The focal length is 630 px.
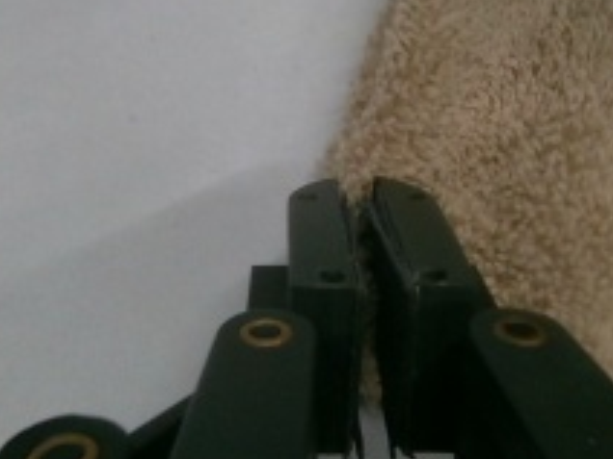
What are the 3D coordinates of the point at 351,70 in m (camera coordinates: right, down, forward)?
(0.010, -0.034, 0.134)

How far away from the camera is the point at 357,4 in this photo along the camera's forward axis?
14.1cm

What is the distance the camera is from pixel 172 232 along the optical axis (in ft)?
0.380

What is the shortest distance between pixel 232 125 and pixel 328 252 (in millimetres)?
56

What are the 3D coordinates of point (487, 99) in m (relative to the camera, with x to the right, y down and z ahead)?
(0.032, -0.023, 0.110)

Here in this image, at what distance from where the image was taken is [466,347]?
0.067m

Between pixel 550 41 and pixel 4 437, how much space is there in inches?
4.65

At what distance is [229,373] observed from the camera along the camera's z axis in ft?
0.203

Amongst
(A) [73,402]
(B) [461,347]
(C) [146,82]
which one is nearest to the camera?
(B) [461,347]

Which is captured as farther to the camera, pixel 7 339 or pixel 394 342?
pixel 7 339

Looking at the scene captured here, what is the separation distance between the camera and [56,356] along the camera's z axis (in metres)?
0.105

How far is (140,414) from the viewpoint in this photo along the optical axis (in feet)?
0.343

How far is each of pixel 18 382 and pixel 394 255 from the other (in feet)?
0.219

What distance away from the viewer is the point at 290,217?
8.6 cm

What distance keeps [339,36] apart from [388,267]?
2.93 inches

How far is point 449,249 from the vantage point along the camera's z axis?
0.076 metres

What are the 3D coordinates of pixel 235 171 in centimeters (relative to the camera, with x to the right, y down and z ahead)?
(-1.4, -1.1, 12.2)

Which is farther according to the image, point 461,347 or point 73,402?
point 73,402

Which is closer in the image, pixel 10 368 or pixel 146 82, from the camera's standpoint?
pixel 10 368

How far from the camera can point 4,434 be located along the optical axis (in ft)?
0.328

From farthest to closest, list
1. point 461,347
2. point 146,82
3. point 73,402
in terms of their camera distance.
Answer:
point 146,82, point 73,402, point 461,347

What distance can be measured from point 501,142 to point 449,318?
46mm

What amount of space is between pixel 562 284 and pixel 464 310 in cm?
3.5
